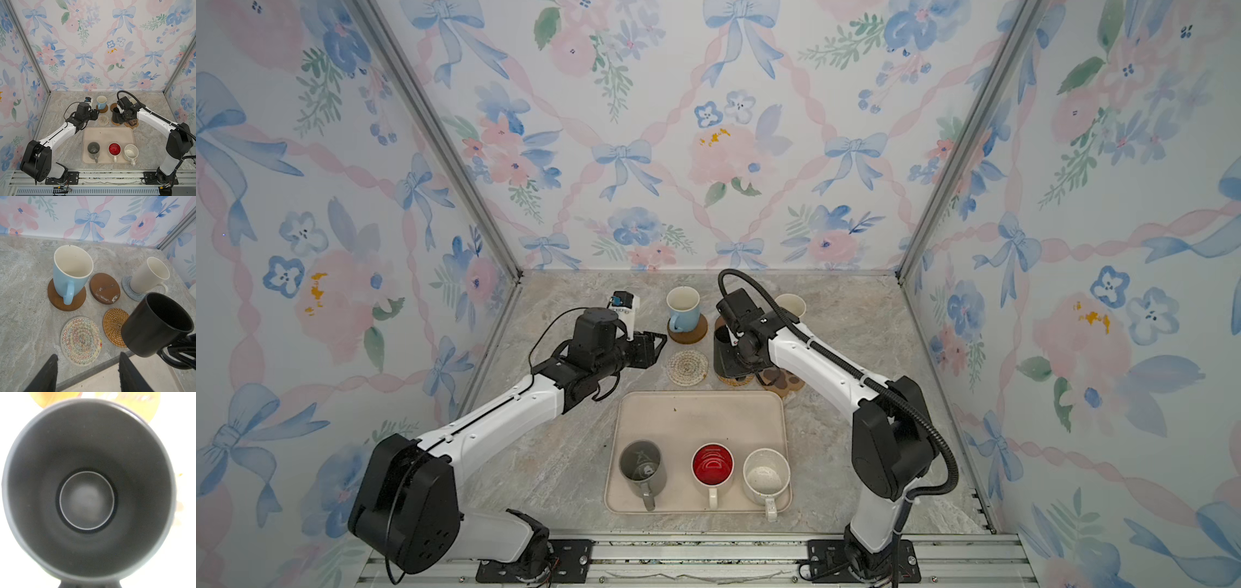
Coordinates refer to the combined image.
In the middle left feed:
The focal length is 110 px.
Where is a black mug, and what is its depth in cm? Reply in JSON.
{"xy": [156, 325], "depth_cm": 17.1}
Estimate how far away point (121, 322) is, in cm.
32.8
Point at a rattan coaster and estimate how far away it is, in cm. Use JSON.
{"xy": [113, 326], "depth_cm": 31.3}
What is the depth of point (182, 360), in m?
0.18
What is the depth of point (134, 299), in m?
0.39
